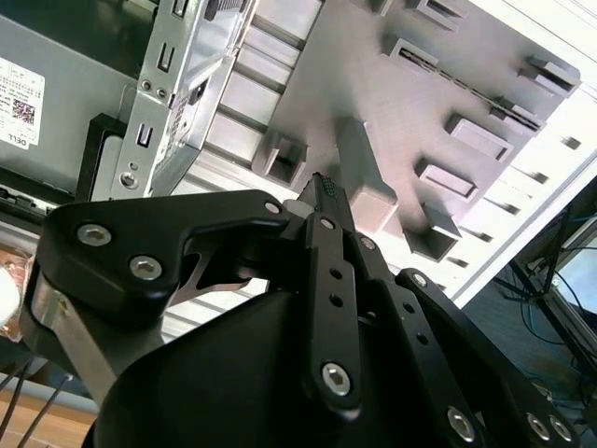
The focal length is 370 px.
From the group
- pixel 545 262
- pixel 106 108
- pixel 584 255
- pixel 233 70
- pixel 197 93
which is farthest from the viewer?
pixel 545 262

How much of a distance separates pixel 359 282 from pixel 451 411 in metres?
0.048

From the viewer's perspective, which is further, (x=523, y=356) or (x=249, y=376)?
(x=523, y=356)

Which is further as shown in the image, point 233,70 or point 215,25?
point 233,70

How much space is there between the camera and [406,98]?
1.039ft

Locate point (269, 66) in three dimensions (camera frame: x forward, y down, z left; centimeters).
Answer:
(31.3, -13.1, 2.4)

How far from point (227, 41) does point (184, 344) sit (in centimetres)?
21.7

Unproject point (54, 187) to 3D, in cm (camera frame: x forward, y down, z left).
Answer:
(20.1, -1.9, 13.3)

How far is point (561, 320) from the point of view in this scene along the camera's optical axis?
1.011 metres

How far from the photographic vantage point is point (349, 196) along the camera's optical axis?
0.728 feet

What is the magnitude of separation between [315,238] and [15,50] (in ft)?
0.546

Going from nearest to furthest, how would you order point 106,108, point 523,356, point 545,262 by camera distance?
point 106,108
point 545,262
point 523,356

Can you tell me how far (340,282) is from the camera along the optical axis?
0.310 feet

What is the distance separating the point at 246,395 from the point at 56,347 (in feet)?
0.168

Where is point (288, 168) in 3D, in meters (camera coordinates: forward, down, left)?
(0.336, -0.048, 0.008)

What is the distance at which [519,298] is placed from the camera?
1.451 m

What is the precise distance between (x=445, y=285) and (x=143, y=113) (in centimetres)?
38.3

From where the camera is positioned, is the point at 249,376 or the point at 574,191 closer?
the point at 249,376

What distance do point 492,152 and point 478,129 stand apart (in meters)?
0.030

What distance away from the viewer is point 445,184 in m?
0.348

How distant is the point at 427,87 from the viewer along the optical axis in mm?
311

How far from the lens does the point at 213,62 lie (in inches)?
8.44

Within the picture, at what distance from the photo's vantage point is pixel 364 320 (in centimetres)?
9.8
